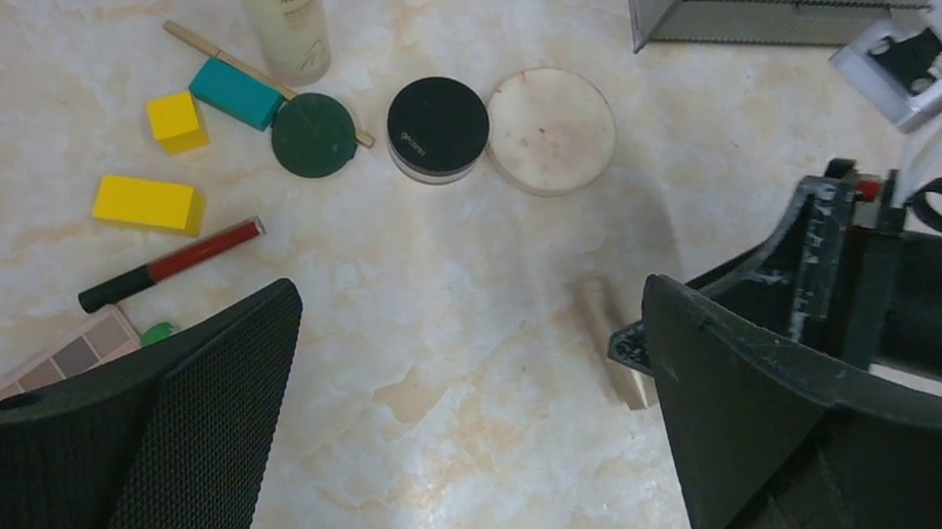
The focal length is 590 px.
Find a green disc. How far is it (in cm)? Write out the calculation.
Position in the image: (314, 133)
Opposite edges: (299, 94), (326, 176)
Apparent span = √((326 - 299)² + (176 - 94)²) = 86 px
Physical span ≈ 5.4 cm
Distance = focal length × physical span / apparent span = 590 × 5.4 / 86 = 37.0 cm
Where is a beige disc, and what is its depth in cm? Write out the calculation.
Position in the image: (551, 130)
Opposite edges: (489, 133), (614, 128)
Apparent span = √((614 - 489)² + (133 - 128)²) = 125 px
Physical span ≈ 8.4 cm
Distance = focal length × physical span / apparent span = 590 × 8.4 / 125 = 39.6 cm
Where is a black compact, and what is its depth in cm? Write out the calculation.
Position in the image: (438, 129)
Opposite edges: (437, 77), (437, 184)
Apparent span = 184 - 77 = 107 px
Physical span ≈ 6.6 cm
Distance = focal length × physical span / apparent span = 590 × 6.6 / 107 = 36.4 cm
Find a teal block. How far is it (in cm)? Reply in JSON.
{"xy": [236, 92], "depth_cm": 36.1}
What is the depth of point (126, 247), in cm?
34.2
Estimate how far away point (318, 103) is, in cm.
36.6
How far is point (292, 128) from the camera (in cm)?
36.4
